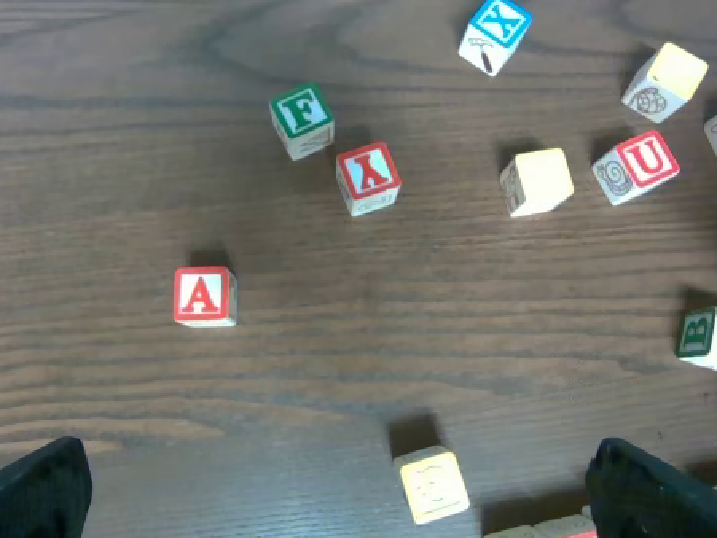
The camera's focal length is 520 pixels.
(1) Name the side of the yellow-faced cube at (x=429, y=467) where the green-lettered cube at (x=301, y=112) isn't, left or right.
Solution: right
(2) In a top-to-bottom list of what's in the photo, would the yellow-faced cube at (x=429, y=467) be placed after the green-lettered cube at (x=301, y=112)?
Solution: yes
(3) If I poke the right side of the yellow-faced cube at (x=429, y=467), as seen in the image, does it move closer to the green-lettered cube at (x=301, y=112)?
Solution: yes
